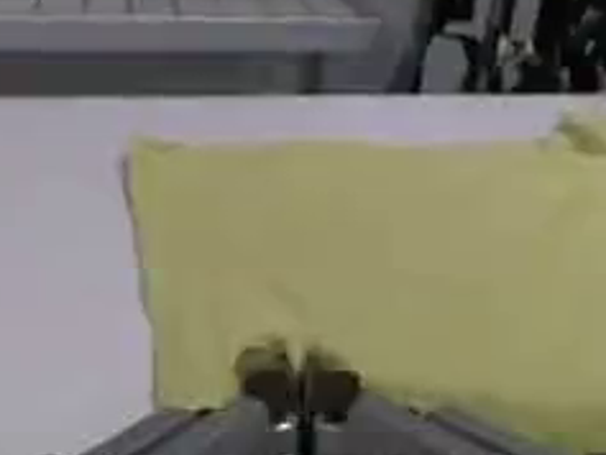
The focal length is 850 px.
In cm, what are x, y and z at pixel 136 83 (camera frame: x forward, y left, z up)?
(135.8, 27.4, 23.7)

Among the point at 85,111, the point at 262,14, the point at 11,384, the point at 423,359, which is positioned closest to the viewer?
the point at 11,384

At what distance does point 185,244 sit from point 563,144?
276mm

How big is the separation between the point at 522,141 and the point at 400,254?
182 millimetres

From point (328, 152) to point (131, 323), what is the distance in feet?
0.674

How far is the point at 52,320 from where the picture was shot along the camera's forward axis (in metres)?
0.328

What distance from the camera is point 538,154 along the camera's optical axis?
0.525 meters

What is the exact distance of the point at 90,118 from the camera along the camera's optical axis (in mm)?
520

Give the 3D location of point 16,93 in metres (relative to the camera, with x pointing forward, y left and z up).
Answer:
(1.307, 0.457, 0.214)

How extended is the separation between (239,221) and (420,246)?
89 mm

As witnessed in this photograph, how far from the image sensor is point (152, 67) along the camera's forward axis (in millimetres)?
1337

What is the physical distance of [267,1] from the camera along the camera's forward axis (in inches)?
42.72

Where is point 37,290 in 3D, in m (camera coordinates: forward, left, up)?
(0.345, 0.111, -0.026)

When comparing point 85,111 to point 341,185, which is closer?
point 341,185

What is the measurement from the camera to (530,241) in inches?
16.72

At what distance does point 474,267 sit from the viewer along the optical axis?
1.300 ft

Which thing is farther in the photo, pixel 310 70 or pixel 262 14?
pixel 310 70

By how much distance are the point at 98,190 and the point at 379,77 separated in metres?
0.662

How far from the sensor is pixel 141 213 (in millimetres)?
412

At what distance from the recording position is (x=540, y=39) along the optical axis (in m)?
1.140

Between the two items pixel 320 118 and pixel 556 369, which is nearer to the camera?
pixel 556 369

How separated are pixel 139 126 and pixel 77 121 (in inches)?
1.51

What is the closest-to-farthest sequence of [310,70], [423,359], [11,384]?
[11,384], [423,359], [310,70]
